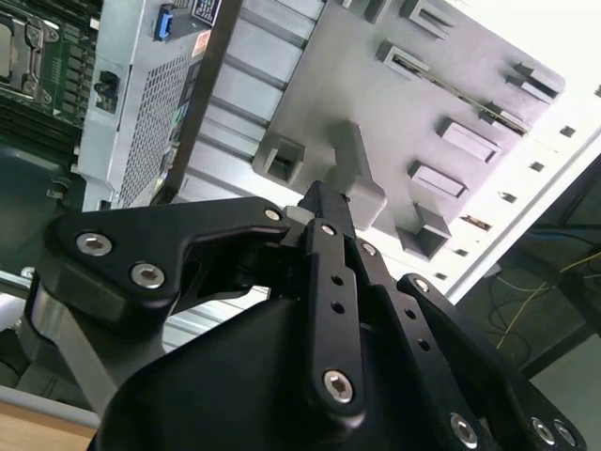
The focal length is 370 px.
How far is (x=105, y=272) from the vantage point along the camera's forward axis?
6.9 centimetres

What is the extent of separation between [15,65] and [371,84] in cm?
30.5

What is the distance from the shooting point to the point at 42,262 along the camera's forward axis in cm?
7.1

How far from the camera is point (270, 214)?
0.387 ft

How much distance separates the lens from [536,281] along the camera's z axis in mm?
1477

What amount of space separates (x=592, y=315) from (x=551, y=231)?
313 millimetres

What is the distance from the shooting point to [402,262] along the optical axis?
43.9 centimetres

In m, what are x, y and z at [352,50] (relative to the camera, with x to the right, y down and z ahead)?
(0.045, -0.146, 0.314)

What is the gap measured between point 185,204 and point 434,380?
73 millimetres

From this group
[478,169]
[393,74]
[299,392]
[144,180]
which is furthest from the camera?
[478,169]

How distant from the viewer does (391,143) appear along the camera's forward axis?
1.163 feet

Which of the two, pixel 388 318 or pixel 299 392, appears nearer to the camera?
pixel 299 392

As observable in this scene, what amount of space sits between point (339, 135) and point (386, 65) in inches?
3.06

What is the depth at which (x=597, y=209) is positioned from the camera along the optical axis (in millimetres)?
1247

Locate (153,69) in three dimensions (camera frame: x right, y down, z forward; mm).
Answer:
(-80, -85, 204)

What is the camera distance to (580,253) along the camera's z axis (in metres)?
1.37

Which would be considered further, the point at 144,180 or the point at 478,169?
the point at 478,169

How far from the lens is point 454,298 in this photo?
46.2 centimetres

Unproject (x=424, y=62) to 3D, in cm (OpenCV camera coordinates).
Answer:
(10.7, -13.7, 31.6)

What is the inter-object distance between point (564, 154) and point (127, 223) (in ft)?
1.36

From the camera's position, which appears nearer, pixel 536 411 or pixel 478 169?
pixel 536 411

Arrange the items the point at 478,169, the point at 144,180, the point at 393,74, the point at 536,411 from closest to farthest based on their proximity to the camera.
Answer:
the point at 536,411, the point at 144,180, the point at 393,74, the point at 478,169
